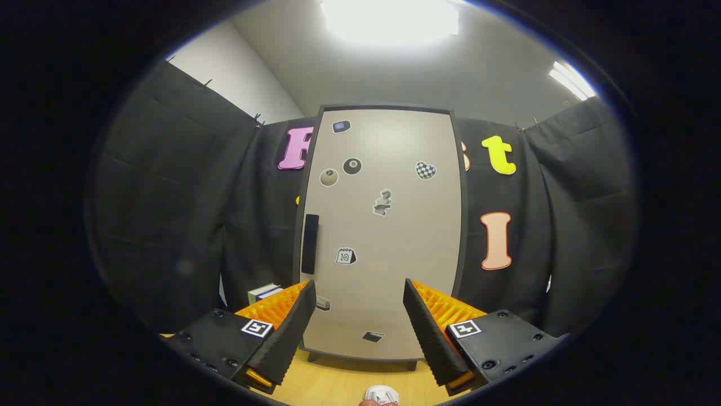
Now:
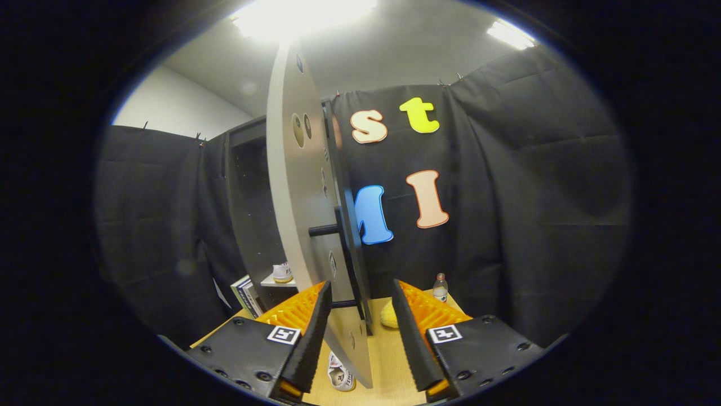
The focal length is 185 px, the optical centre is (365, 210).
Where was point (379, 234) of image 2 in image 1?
hidden
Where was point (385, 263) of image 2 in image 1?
hidden
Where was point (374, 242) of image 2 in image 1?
hidden
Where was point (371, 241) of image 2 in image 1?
hidden
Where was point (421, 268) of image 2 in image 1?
hidden
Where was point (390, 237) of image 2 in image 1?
hidden
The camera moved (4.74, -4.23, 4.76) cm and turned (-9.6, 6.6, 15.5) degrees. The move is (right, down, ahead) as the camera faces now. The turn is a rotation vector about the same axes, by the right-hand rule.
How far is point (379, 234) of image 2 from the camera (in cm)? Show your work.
Same point in image 1: hidden, so can't triangulate
Estimated depth: about 57.2 cm
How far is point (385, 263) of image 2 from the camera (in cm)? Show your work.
Same point in image 1: hidden, so can't triangulate
Estimated depth: about 58.0 cm
